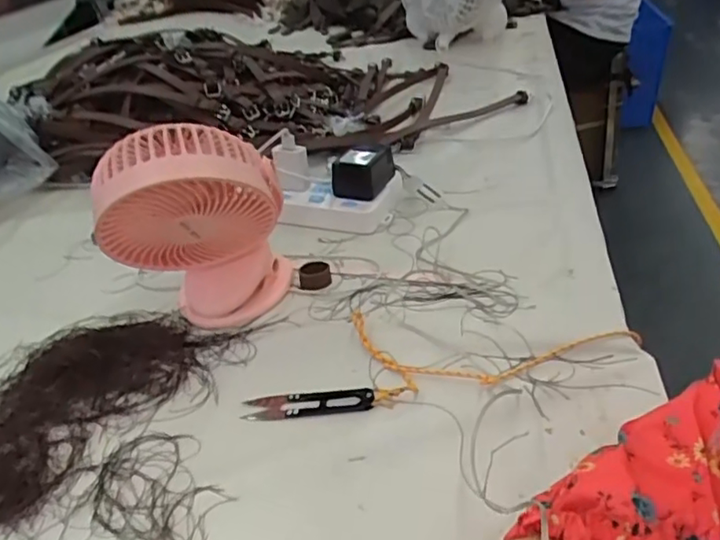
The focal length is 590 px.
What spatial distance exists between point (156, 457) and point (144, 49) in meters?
0.633

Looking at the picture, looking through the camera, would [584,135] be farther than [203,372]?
Yes

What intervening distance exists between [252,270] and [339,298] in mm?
86

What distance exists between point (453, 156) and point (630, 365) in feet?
1.430

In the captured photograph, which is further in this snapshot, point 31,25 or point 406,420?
point 31,25

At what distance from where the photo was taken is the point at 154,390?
48.4 centimetres

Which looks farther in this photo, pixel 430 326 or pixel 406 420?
pixel 430 326

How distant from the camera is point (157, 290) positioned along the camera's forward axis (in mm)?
590

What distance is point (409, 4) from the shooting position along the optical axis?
1.095 m

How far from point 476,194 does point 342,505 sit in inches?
17.06

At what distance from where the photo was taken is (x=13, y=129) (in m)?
0.735

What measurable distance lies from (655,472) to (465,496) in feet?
0.414

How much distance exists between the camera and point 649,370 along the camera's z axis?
46.1cm

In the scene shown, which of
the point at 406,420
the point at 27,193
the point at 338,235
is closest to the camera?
the point at 406,420

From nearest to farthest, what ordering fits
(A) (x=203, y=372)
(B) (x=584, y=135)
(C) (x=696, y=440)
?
1. (C) (x=696, y=440)
2. (A) (x=203, y=372)
3. (B) (x=584, y=135)

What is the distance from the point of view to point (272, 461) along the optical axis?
1.372 feet

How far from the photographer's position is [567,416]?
1.414ft

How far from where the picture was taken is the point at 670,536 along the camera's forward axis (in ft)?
0.946

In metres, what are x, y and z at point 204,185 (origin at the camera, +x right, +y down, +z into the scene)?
(-0.111, -0.060, 0.431)

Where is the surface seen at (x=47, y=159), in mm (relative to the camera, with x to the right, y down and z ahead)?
(-391, -139, 765)

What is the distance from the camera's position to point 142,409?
472 millimetres

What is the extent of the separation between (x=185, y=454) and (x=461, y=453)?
0.200m

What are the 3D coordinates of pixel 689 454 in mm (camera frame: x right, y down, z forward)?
(179, 100, 313)
